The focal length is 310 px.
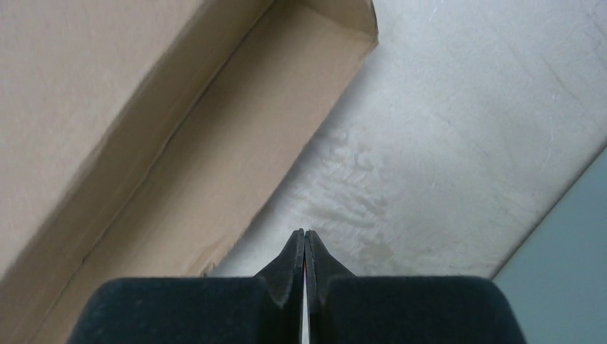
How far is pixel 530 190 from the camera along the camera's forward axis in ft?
0.651

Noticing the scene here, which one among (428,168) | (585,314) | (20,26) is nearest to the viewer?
(20,26)

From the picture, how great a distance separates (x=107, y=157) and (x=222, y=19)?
0.064 meters

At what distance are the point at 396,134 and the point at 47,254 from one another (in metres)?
0.167

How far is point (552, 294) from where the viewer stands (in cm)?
15.1

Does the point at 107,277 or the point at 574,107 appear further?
the point at 574,107

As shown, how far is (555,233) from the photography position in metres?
0.177

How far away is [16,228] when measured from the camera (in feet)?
0.301

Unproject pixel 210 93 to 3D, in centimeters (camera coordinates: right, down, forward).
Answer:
(-5.0, -4.2, 15.7)

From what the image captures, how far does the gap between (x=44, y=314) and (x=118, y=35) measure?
0.454 feet

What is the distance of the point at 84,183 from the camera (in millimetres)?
98

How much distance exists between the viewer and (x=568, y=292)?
0.478 ft

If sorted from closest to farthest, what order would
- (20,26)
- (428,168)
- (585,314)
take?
(20,26), (585,314), (428,168)

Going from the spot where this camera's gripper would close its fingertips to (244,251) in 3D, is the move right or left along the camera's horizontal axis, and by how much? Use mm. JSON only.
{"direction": "left", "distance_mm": 33}

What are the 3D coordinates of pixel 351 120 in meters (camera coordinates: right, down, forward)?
(0.024, -0.031, 0.174)

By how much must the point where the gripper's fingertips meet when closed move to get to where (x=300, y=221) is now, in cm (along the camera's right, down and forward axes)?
(-0.3, -0.1, 2.4)

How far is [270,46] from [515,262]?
0.623 feet

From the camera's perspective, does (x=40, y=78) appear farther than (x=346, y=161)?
No

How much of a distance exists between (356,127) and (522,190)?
0.390 ft

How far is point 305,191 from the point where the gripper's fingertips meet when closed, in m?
0.029

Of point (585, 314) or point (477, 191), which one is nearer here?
point (585, 314)

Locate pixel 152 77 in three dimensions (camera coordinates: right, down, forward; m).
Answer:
(-0.049, -0.031, 0.097)

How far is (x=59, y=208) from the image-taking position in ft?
0.311

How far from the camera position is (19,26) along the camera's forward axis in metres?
0.089

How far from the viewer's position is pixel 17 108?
90mm

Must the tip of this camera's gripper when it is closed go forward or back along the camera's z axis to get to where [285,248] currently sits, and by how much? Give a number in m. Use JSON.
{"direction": "back", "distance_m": 0.029}

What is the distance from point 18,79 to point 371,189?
154mm
